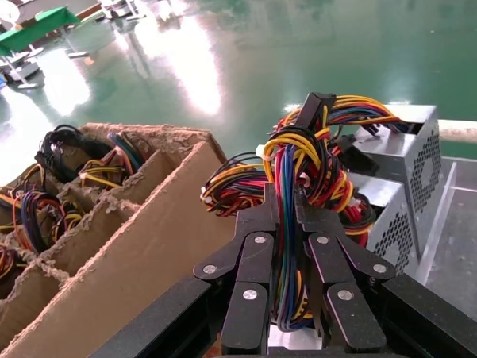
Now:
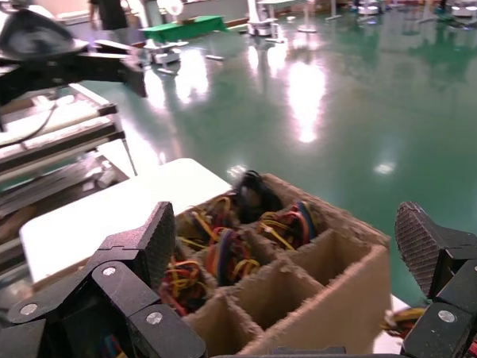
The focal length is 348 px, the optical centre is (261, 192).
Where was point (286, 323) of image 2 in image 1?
[95, 259]
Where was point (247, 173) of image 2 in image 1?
[57, 130]
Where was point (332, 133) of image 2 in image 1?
[228, 88]
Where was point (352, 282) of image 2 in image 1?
[171, 188]
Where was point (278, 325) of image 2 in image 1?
[86, 265]
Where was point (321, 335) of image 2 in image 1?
[155, 259]
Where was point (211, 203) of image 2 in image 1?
[24, 177]
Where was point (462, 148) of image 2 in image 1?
[343, 60]
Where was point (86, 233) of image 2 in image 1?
out of view
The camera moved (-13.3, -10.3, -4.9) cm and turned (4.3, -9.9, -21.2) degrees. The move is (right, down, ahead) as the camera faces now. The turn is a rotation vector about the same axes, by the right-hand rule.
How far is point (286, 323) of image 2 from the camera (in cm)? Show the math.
In image 1: (95, 259)
Lens distortion: small
Corrected for the turn = (95, 259) rotated by (-4.3, 9.9, 21.2) degrees = (145, 230)
Disparity in x = 145 - 286 = -141 px
Pixels from centre = 145 - 261 = -116 px
Depth = (focal length × move right - pixels from centre × move ahead) / disparity = (348 × (-13.3) - (-116) × (-4.9)) / (-141) = (-4628.4 - 568.4) / (-141) = -5196.8 / (-141) = 36.9 cm
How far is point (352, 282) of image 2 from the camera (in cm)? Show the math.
In image 1: (171, 188)
Lens distortion: small
Corrected for the turn = (171, 188) rotated by (-4.3, 9.9, 21.2) degrees = (234, 193)
Disparity in x = 234 - 352 = -118 px
Pixels from centre = 234 - 261 = -27 px
Depth = (focal length × move right - pixels from centre × move ahead) / disparity = (348 × (-13.3) - (-27) × (-4.9)) / (-118) = (-4628.4 - 132.3) / (-118) = -4760.7 / (-118) = 40.3 cm
